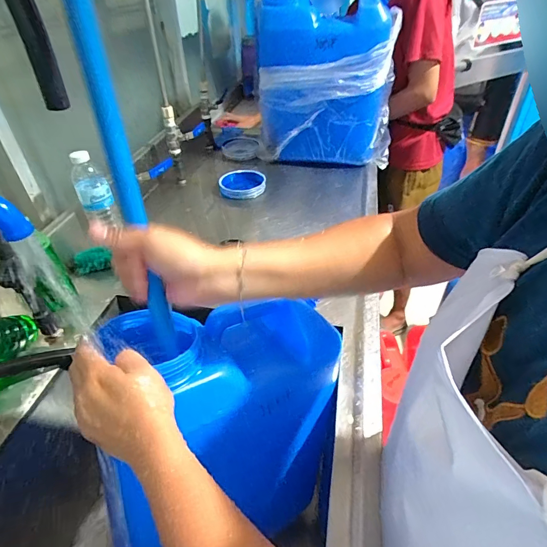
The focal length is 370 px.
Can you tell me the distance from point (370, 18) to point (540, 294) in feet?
2.932

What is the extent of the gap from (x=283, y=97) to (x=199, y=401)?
0.825 metres

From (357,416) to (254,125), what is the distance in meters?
1.127

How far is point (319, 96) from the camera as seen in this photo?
930 mm

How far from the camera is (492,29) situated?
1.504 m

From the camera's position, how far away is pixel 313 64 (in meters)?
0.898

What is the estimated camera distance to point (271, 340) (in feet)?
1.645

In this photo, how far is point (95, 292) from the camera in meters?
0.709

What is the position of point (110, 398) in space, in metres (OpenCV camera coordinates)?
(-0.142, 0.108, 0.319)

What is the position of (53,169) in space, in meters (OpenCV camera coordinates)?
(-0.453, -0.214, 0.757)

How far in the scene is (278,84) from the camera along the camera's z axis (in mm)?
939

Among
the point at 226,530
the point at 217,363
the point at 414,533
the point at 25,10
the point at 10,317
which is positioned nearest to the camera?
the point at 414,533

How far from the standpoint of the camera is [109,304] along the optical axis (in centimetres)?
65.6

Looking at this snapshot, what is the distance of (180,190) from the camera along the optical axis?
102.9cm

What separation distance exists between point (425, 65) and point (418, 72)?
0.023m

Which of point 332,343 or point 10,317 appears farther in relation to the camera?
point 10,317

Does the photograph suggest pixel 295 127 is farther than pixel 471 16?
No

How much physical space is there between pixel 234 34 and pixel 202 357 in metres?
1.927

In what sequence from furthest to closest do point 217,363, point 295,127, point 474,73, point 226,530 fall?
1. point 474,73
2. point 295,127
3. point 217,363
4. point 226,530

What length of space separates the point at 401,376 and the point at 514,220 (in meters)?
0.888

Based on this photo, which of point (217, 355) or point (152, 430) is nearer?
point (152, 430)

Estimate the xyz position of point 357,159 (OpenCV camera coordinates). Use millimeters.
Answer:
(242, -326, 1055)

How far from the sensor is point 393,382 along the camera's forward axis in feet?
3.371
